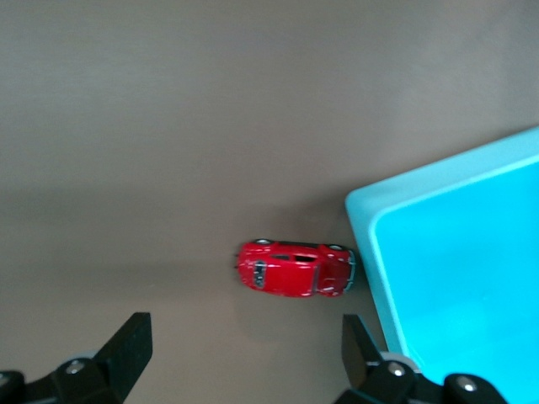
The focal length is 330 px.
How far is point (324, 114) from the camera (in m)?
0.288
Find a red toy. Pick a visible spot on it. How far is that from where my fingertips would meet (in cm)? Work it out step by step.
Where the fingertips would meet: at (250, 321), depth ~ 16.4 cm
Red toy: at (283, 268), depth ~ 28.9 cm
Forward = object depth - fingertip depth = 28.9 - 16.4 = 12.5 cm
Right of the fingertips ~ 2.1 cm
Down from the fingertips ~ -0.2 cm
Total distance = sqrt(forward**2 + right**2 + down**2) = sqrt(12.5**2 + 2.1**2 + (-0.2)**2) = 12.7 cm
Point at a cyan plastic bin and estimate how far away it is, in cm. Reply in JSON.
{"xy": [446, 231], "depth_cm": 31.8}
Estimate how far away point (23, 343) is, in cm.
32.3
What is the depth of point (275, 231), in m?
0.312
